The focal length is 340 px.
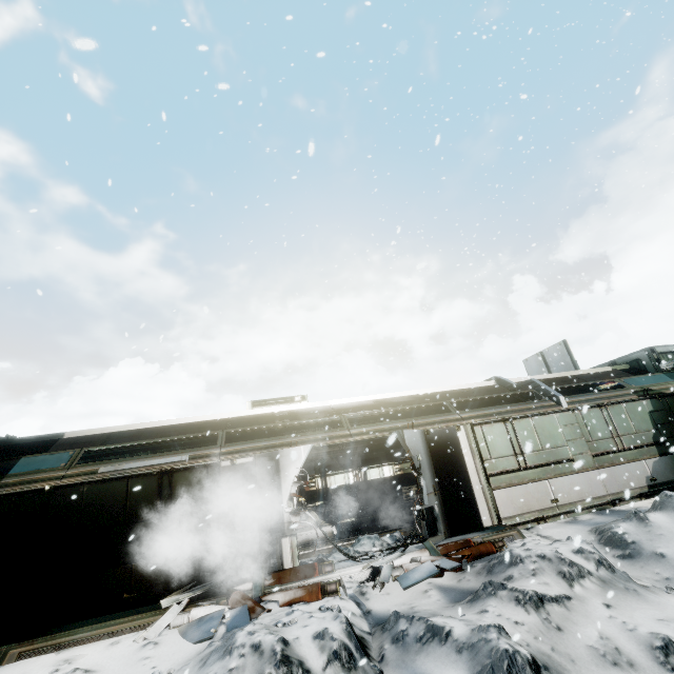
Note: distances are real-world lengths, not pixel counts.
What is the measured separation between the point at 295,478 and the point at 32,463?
663cm

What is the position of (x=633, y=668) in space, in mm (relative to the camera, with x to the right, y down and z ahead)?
(3598, 4020, 4090)

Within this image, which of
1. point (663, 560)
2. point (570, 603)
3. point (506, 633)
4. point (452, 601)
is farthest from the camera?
point (663, 560)

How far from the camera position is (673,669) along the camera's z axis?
13.2 ft

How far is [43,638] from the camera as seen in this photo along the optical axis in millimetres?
6215

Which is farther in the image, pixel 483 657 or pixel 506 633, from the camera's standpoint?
pixel 506 633

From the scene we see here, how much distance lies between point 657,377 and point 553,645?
43.5 ft

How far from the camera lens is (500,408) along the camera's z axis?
11.0m

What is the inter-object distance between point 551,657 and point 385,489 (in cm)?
1311

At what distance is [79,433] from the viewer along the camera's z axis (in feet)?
35.7

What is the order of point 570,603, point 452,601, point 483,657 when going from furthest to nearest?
point 452,601
point 570,603
point 483,657

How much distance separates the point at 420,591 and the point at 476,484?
386 cm

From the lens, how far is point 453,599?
586 centimetres

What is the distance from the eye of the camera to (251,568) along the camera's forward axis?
25.7 feet

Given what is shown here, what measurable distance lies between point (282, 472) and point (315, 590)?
8.35 ft

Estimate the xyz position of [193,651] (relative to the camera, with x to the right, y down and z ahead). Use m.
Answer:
(-2.31, 5.05, 5.41)

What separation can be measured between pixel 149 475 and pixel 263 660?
5350 millimetres

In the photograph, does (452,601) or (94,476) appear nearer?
(452,601)

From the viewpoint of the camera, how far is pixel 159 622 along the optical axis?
245 inches

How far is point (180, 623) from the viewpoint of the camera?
6.23m

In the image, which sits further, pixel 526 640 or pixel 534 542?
pixel 534 542

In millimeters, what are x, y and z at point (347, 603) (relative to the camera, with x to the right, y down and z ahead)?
(181, 4824, 6090)

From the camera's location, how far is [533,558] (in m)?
5.91
